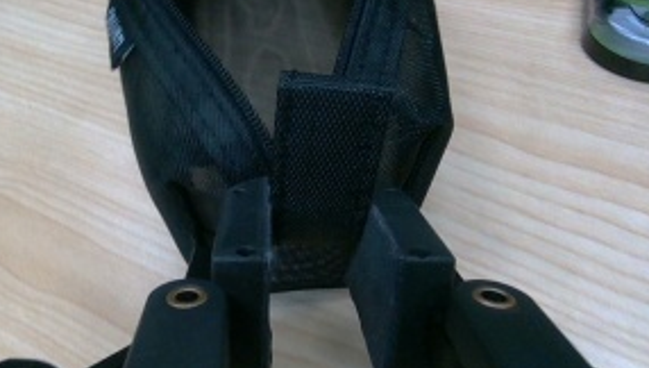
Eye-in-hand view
Q: What distance is point [112, 291] from the camera at, in centimetres? A rough figure will do.
A: 14cm.
Q: How do point [593, 14] and point [513, 350] compare, which is closer to the camera?
A: Point [513, 350].
Q: What is the true 3D distance from point [620, 107] to point [112, 291], in centimetres? A rough figure will do.
A: 20cm.
